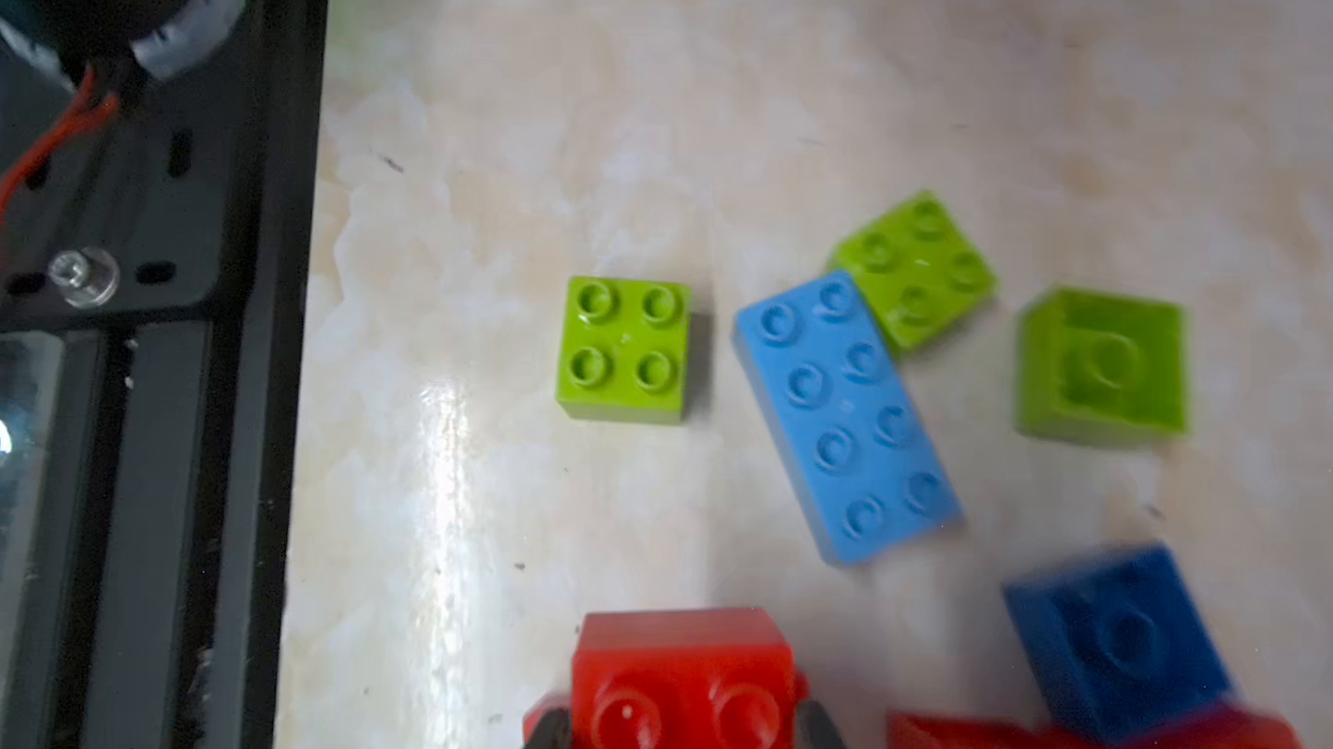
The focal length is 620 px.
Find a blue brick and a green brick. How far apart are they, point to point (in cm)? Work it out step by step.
Blue brick: at (859, 456), depth ≈ 14.7 cm
Green brick: at (625, 333), depth ≈ 15.5 cm
Gap in the image plane ≈ 6.3 cm
Depth gap = 15.5 - 14.7 = 0.8 cm
Distance = √(gap in the image plane² + depth gap²) = √(6.3² + 0.8²) = 6.4 cm
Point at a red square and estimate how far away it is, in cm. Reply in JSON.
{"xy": [686, 686], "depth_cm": 8.7}
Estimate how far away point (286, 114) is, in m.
0.192
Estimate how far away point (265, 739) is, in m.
0.153
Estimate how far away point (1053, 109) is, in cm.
19.3
